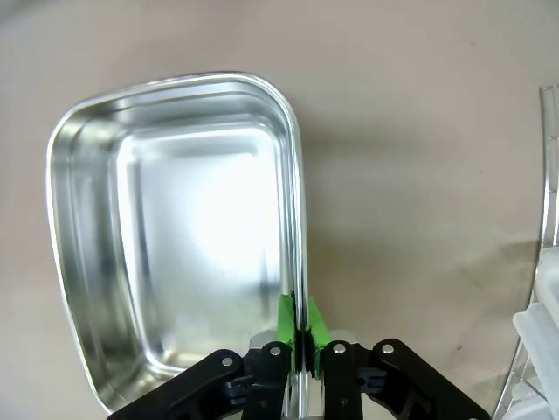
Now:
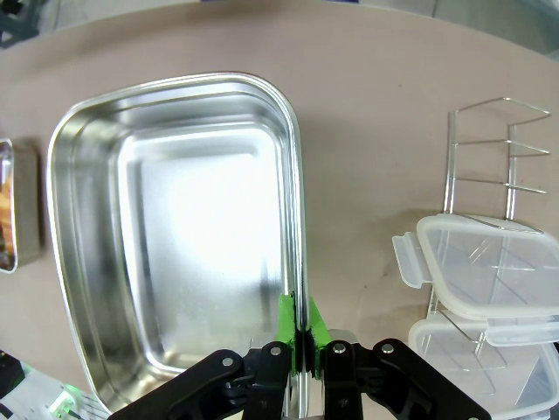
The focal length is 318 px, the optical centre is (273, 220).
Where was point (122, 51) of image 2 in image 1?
[30, 35]
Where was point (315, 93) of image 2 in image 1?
[319, 47]
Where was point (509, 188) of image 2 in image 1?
out of view
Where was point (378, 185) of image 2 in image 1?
[446, 213]
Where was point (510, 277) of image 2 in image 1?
out of view
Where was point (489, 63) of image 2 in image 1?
out of view
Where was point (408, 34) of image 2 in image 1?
out of view
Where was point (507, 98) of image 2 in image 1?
out of view
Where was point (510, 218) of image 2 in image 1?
out of view
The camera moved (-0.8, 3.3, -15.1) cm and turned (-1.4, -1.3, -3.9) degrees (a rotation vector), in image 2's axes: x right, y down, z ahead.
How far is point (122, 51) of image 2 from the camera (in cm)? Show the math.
Match in image 1: (30, 35)
Lens distortion: too large to triangulate
Estimated depth ≈ 33.8 cm
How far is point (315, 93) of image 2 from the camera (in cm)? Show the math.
Match in image 1: (319, 47)
Lens distortion: too large to triangulate
Estimated depth ≈ 30.1 cm
